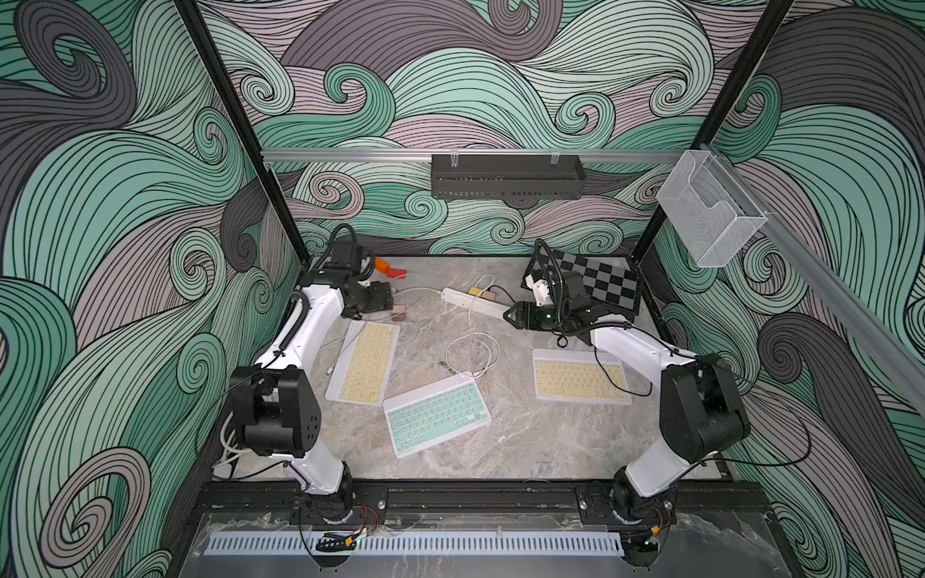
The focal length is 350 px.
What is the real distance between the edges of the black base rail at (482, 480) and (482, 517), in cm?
6.8
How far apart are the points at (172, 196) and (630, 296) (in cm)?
119.0
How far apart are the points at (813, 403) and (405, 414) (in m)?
0.84
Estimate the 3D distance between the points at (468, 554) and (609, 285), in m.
0.82
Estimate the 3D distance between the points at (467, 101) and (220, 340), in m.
0.84
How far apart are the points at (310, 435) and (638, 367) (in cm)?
50.3
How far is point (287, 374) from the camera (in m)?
0.45
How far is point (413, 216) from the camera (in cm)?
116.2
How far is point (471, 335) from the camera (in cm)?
102.6
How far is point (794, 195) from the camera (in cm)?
70.5
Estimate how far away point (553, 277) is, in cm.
74.4
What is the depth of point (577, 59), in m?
0.81
